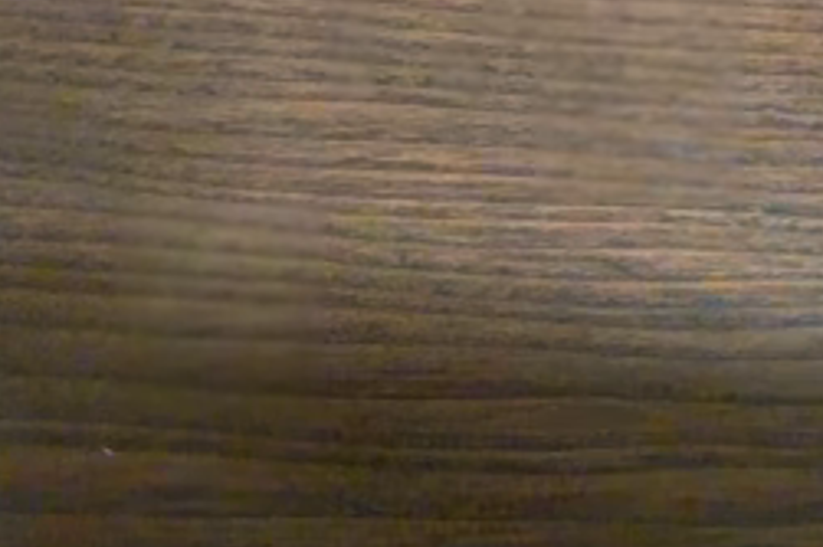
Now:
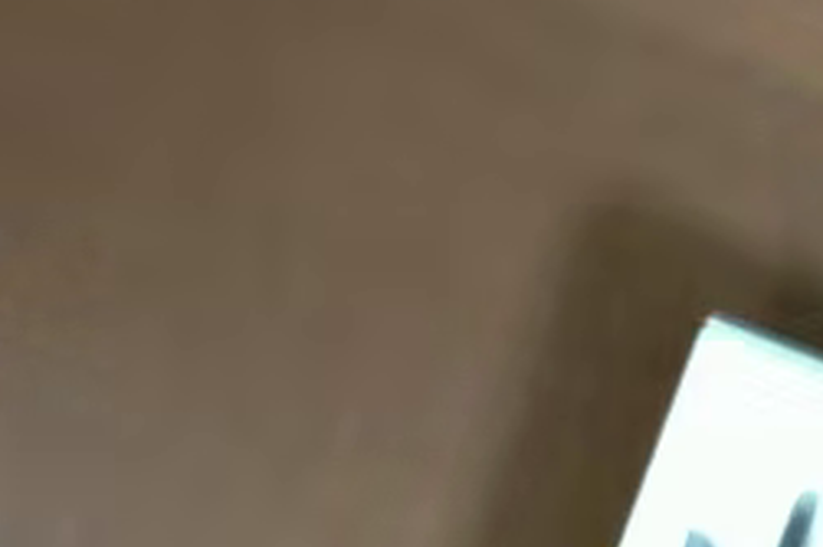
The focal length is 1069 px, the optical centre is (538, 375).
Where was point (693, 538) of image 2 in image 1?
out of view
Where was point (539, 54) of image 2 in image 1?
out of view
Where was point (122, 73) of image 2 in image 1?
out of view
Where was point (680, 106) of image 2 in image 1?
out of view
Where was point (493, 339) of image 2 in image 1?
out of view
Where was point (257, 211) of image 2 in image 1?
out of view
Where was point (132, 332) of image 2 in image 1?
out of view
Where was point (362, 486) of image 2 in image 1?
out of view
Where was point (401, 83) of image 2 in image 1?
out of view
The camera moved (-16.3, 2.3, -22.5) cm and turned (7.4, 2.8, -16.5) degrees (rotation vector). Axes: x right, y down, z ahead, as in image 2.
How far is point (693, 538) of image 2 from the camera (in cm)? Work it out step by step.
Match in image 1: out of view, so can't triangulate
Depth by eye ~ 36.5 cm
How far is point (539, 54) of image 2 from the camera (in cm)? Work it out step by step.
Match in image 1: out of view, so can't triangulate
Depth by eye ~ 35.4 cm
